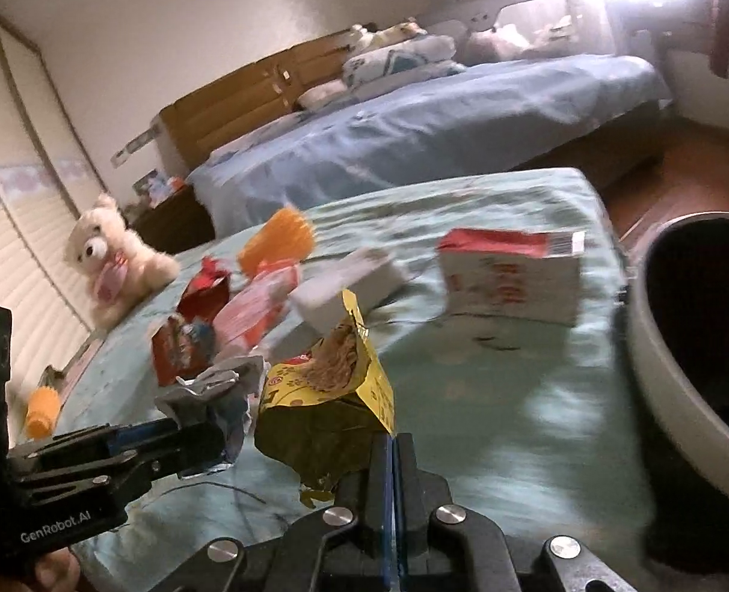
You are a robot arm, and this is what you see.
[request] What's the range from the camera to the yellow snack bag at (328, 408)?
(A) 3.0 in (B) 6.5 in (C) 4.4 in (D) 2.1 in
[reply] C
[request] What's the range from the camera to the spot at pixel (389, 38)?
(A) 63.5 in (B) 32.6 in (C) 124.0 in
[reply] A
[request] What's the range from the camera to the spot at pixel (84, 356)?
(A) 71.9 in (B) 46.9 in (C) 20.0 in (D) 30.6 in
[reply] C
[request] What's the range from the camera to the spot at pixel (632, 318)?
(A) 8.5 in (B) 5.9 in (C) 4.2 in
[reply] B
